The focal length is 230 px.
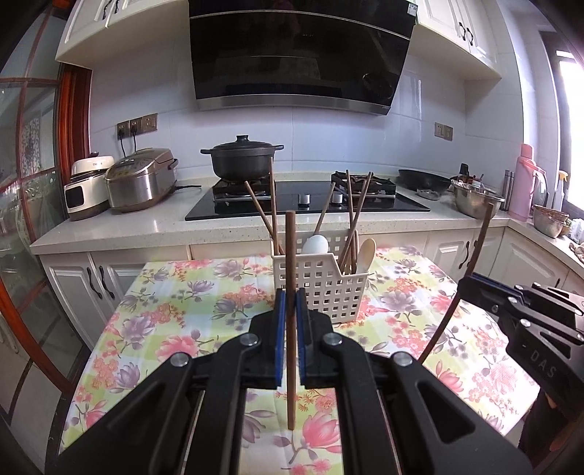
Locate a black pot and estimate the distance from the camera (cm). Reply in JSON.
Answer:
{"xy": [243, 161], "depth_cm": 68.2}

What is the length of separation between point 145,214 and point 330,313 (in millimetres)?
676

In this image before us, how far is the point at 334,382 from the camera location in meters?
0.067

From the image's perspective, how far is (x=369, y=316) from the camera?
0.390 meters

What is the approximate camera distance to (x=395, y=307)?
0.405m

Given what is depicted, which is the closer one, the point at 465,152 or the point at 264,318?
the point at 264,318

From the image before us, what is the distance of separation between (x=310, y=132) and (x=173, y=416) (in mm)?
1139

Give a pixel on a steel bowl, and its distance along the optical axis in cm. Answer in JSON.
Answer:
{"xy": [476, 197], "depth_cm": 61.8}

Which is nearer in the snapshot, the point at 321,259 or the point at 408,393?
the point at 408,393

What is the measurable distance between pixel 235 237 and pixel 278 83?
69.3 cm

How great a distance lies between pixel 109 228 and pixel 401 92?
4.921 ft

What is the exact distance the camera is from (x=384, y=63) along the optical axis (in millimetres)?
699

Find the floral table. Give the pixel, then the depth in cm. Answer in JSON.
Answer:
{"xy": [183, 314], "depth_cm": 38.6}

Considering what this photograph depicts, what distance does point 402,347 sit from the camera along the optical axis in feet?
1.025

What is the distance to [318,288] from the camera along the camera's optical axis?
1.086 ft

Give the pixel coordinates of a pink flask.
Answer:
(526, 186)

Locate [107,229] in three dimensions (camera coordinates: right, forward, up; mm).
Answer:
(-589, 546, 35)

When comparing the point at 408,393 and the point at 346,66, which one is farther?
the point at 346,66

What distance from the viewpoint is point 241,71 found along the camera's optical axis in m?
0.704

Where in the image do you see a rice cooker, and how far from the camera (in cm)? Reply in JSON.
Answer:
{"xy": [141, 179], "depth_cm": 64.5}

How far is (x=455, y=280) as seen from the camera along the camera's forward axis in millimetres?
800

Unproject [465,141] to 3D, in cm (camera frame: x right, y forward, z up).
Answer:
(122.7, 111.5, 69.6)

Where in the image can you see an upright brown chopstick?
(290,256)
